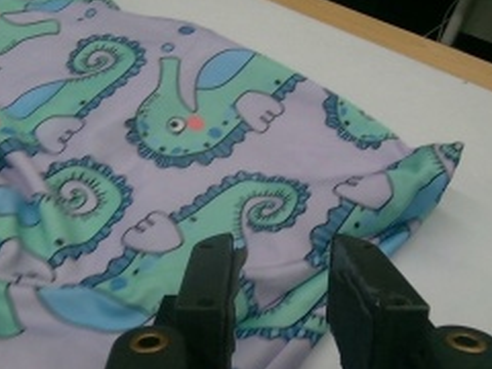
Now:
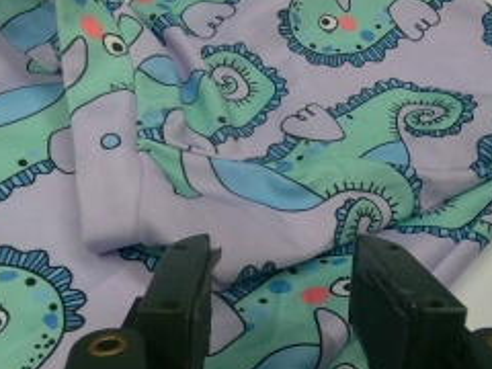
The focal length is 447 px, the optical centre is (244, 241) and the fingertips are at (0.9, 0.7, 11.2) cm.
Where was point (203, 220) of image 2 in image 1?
[18, 361]
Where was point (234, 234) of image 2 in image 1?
out of view
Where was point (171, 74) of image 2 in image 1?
[7, 203]
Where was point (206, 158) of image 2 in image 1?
[33, 289]
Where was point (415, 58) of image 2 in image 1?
[261, 149]
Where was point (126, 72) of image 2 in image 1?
out of view
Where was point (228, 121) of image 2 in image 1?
[68, 242]
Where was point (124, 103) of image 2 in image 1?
out of view
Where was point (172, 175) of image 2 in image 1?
out of view
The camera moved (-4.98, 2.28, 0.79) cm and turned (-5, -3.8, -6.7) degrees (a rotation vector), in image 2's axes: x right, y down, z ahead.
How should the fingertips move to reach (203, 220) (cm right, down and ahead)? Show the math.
In image 1: (18, 361)
Lens distortion: small
With the camera's turn undone = (18, 361) rotated by (5, 3.8, 6.7) degrees = (48, 293)
Parallax in x = 48 − 203 = -155 px
Pixels from centre = 48 − 244 = -196 px
Depth = (focal length × move right − pixels from centre × move ahead) / parallax = (447 × (-4.98) − (-196) × 0.79) / (-155) = (-2226.06 − (-154.84)) / (-155) = -2071.22 / (-155) = 13.4 cm
Right of the camera = (x − centre x) × depth / focal length = (203 − 244) × 13.4 / 447 = -1.2 cm
Down from the camera = (y − centre y) × depth / focal length = (220 − 241) × 13.4 / 447 = -0.6 cm
Offset = (right, down, depth) − fingertips = (-1.2, -0.6, 13.4) − (0.9, 0.7, 11.2) = (-2.1, -1.3, 2.2) cm
Between the fingers? no
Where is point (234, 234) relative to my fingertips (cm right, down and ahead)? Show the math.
In image 1: out of view, so can't triangulate
Depth ≈ 13.3 cm
Right of the camera = (x − centre x) × depth / focal length = (234 − 244) × 13.3 / 447 = -0.3 cm
Down from the camera = (y − centre y) × depth / focal length = (234 − 241) × 13.3 / 447 = -0.2 cm
Offset = (right, down, depth) − fingertips = (-0.3, -0.2, 13.3) − (0.9, 0.7, 11.2) = (-1.2, -0.9, 2.1) cm
Between the fingers? no
